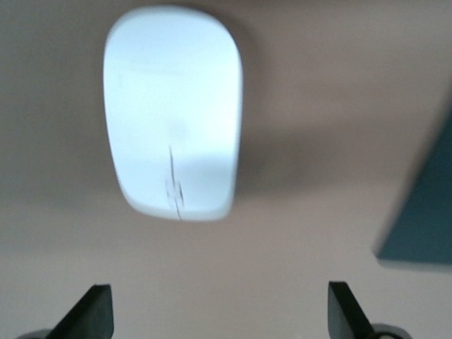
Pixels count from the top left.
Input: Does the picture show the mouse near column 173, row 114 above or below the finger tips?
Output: above
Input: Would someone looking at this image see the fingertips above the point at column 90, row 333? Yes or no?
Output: yes
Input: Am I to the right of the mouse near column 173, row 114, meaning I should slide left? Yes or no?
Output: yes
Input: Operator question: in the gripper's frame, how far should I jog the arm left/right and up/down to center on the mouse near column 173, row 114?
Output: 23 mm left; 79 mm up
